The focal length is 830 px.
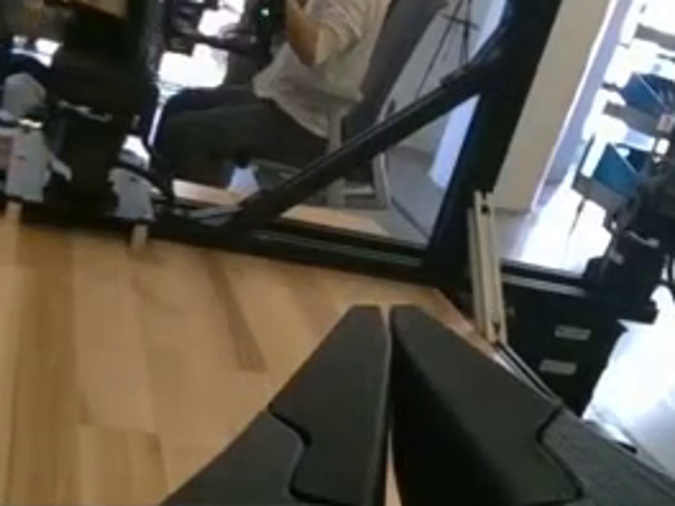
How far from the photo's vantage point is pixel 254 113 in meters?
2.400

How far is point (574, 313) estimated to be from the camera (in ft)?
2.976

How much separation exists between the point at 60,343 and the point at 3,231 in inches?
6.89

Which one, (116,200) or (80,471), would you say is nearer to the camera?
(80,471)

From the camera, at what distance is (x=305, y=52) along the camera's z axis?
2333 mm

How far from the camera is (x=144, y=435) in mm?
462

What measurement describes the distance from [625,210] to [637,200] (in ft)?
0.074

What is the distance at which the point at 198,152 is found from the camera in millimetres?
2349

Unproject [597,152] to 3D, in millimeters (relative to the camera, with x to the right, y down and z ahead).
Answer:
(1495, -588, 4800)

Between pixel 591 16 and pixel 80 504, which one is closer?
pixel 80 504

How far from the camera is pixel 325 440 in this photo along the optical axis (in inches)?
2.74

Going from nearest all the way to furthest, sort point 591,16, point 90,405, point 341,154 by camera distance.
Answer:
point 90,405
point 341,154
point 591,16

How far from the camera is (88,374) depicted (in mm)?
499

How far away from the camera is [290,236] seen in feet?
2.626

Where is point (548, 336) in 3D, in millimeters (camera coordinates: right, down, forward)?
(226, 88, 905)

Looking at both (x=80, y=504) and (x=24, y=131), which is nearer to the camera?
(x=80, y=504)

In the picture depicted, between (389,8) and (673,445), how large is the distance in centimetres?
169.0

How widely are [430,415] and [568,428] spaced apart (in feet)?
0.050

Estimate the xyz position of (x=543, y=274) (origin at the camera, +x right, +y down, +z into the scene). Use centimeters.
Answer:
(22.7, 2.3, 92.9)

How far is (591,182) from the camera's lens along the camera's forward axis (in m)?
4.813

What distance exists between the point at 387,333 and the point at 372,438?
2.6 cm

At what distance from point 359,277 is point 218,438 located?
344 millimetres

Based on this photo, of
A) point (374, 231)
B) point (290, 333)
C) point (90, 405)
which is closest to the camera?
point (90, 405)
